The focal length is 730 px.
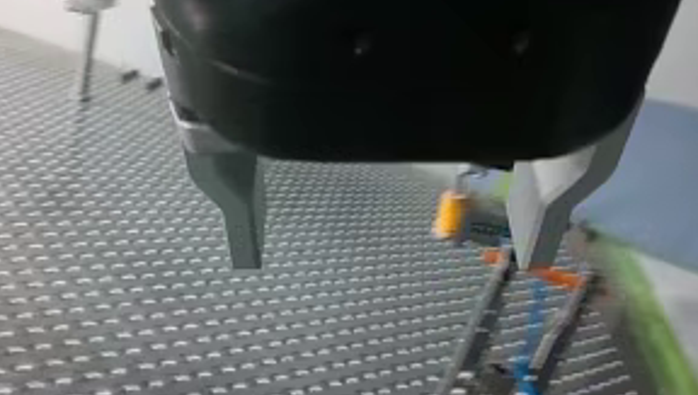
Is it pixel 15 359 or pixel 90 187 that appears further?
pixel 90 187

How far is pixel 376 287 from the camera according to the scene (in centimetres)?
55.4

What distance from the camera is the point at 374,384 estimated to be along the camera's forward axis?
1.424 ft

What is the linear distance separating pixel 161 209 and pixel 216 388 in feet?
0.696

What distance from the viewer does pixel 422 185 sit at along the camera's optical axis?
0.826m

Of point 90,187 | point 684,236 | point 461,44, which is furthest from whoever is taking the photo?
point 684,236

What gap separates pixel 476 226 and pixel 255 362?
0.499ft

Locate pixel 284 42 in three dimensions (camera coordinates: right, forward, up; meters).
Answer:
(-0.007, 0.079, 0.017)

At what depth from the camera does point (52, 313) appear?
401mm

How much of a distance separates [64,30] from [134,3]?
15.0 cm

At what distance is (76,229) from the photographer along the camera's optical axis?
19.34 inches

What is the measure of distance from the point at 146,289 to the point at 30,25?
1074mm

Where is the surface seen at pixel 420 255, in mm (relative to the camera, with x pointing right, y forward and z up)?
(62, 638, -51)

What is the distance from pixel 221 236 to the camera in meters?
0.549

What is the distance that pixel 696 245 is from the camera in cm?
98.8

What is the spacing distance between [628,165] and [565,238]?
365 mm

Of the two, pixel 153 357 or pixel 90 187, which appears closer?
pixel 153 357

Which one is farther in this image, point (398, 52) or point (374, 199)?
point (374, 199)

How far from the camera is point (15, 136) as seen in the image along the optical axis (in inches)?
23.57

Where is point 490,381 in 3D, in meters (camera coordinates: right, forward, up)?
(0.047, 0.241, -0.061)

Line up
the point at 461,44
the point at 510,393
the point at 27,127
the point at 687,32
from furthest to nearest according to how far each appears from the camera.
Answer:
1. the point at 687,32
2. the point at 27,127
3. the point at 510,393
4. the point at 461,44

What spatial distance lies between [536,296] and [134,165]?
1.180 ft

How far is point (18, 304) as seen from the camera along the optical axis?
0.397 metres
